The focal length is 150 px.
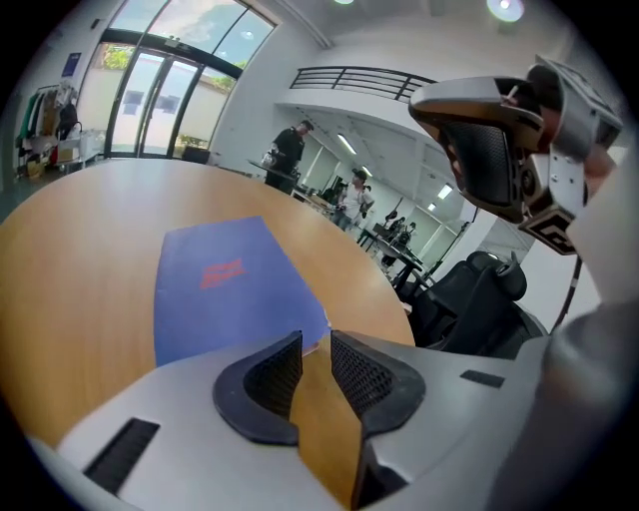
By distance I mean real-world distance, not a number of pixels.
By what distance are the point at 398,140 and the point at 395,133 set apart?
0.209 meters

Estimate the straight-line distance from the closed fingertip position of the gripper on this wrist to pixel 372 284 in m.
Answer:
0.272

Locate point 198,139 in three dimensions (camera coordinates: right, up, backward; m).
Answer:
(-2.752, 2.762, -2.379)

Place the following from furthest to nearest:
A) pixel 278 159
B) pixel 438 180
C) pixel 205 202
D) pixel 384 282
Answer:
1. pixel 438 180
2. pixel 278 159
3. pixel 384 282
4. pixel 205 202

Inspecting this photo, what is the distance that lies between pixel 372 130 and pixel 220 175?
11.730ft

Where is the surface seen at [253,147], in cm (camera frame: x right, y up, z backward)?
(-171.1, 296.9, -330.1)

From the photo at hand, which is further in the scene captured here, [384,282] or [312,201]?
[312,201]

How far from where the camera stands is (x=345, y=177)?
231.62 inches

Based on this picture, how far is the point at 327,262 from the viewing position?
13.01 inches

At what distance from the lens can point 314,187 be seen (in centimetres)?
610.9

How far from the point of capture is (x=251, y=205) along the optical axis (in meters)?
0.385

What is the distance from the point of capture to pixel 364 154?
420.8cm

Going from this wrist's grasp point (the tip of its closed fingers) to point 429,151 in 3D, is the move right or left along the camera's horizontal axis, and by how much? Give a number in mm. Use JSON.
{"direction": "right", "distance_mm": 2026}

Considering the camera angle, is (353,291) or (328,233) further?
(328,233)

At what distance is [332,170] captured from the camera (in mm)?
6042

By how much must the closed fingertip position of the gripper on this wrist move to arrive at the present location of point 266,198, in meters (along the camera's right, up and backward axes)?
(-0.187, 0.264, -0.380)

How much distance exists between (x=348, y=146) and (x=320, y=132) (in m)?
1.495

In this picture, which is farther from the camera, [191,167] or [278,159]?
[278,159]

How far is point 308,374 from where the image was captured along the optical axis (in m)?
0.168

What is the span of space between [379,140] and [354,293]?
4.004 meters

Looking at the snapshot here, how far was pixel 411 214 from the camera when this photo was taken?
5321 mm

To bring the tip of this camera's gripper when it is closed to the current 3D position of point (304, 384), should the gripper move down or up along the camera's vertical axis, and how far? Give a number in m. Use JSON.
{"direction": "down", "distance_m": 0.116}

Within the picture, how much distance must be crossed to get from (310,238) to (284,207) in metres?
0.186

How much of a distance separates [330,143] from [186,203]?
638.4cm

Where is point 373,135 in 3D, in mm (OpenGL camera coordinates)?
(1275, 2796, -2736)

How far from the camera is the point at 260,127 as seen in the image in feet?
9.936

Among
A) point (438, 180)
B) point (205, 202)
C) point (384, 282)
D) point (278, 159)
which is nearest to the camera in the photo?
point (205, 202)
